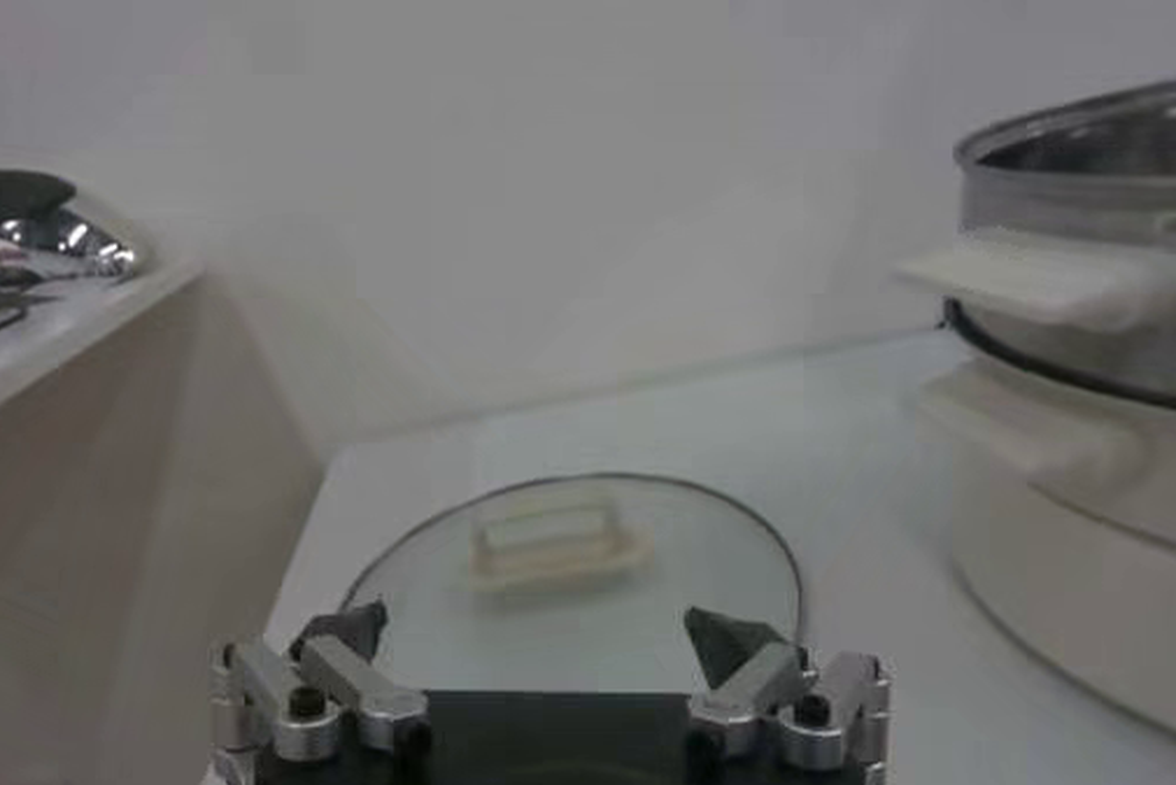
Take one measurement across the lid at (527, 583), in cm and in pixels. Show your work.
Actual size ≈ 28.1 cm
Endpoints: (357, 583), (799, 583)
Size in the image = 799 - 357 = 442 px
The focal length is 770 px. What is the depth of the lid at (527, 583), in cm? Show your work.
Distance from the camera = focal length × actual size / size in the image = 770 × 28.1 / 442 = 49.0 cm
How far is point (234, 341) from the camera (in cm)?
70.3
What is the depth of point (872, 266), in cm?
68.7
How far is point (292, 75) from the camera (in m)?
0.61
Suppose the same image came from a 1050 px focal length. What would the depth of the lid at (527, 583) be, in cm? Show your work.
Distance from the camera = focal length × actual size / size in the image = 1050 × 28.1 / 442 = 66.8 cm
